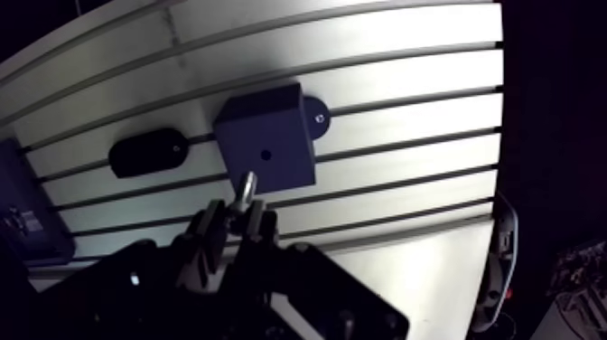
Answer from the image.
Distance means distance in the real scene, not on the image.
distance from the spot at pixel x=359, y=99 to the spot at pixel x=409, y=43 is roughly 8cm
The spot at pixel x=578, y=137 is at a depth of 134cm.
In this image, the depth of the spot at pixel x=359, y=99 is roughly 34cm.
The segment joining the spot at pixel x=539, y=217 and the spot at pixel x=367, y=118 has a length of 180cm.
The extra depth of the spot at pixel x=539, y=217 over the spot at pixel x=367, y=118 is 124cm.
